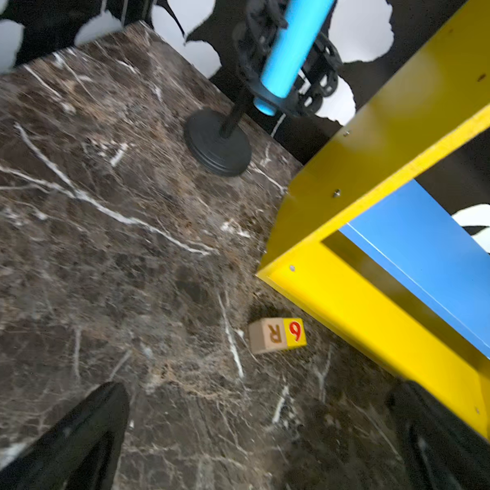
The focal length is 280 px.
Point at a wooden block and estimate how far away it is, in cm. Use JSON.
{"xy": [274, 334], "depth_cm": 29.4}
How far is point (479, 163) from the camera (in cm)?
47.5
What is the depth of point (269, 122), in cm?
52.7
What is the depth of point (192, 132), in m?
0.38
